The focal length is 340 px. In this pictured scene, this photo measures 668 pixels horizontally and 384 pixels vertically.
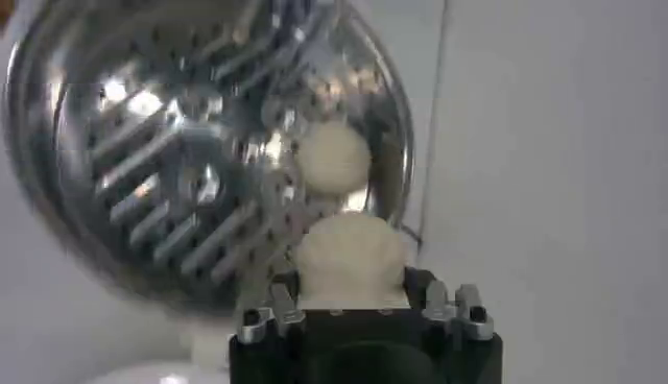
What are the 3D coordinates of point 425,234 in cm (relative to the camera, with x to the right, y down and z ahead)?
(14.7, 6.2, 56.5)

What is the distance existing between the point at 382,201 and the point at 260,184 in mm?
116

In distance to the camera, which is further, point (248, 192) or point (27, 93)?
point (248, 192)

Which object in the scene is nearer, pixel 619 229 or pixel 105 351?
pixel 105 351

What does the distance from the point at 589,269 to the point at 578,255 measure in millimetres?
29

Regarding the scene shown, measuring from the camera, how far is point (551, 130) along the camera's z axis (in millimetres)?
550

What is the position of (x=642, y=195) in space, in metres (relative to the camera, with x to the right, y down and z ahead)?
(0.519, -0.002, 0.570)

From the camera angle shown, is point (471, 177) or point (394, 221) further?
point (471, 177)

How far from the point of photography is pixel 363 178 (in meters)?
0.333

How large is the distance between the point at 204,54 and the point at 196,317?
0.237 metres

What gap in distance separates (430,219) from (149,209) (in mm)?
431

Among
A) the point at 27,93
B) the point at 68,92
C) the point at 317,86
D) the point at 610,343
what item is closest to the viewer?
the point at 27,93

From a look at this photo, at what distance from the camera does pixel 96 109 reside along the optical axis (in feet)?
0.900

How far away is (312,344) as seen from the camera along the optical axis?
0.116 meters

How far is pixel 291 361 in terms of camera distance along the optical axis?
11.5 centimetres

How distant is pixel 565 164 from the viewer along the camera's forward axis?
1.801 ft

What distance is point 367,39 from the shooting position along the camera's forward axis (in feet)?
1.026

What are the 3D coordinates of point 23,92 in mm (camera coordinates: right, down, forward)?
(-190, -63, 204)

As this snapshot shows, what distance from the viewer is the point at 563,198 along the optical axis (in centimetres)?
54.4

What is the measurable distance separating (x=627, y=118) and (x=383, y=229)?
62.8 centimetres

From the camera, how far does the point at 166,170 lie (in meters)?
0.291

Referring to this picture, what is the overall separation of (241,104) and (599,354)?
640 mm

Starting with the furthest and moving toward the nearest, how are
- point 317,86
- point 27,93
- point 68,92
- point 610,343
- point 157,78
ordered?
point 610,343 > point 317,86 > point 157,78 > point 68,92 > point 27,93
